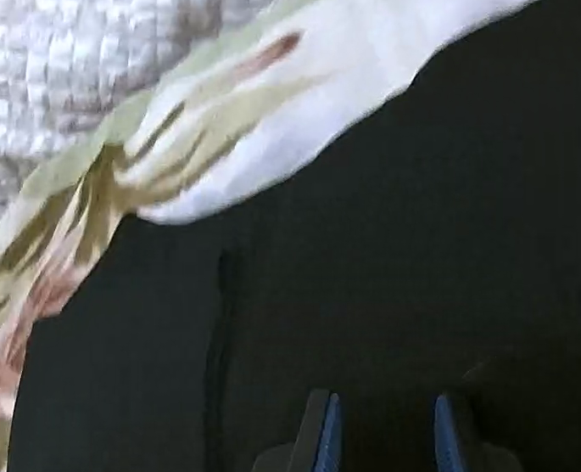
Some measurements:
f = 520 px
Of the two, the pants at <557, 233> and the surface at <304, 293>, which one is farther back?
The surface at <304, 293>.

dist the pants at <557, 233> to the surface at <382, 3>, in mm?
247 mm.

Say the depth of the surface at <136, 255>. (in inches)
11.2 in.

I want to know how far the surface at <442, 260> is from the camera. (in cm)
14.2 cm.

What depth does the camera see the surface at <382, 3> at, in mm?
314 mm.

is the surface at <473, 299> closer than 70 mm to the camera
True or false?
False.

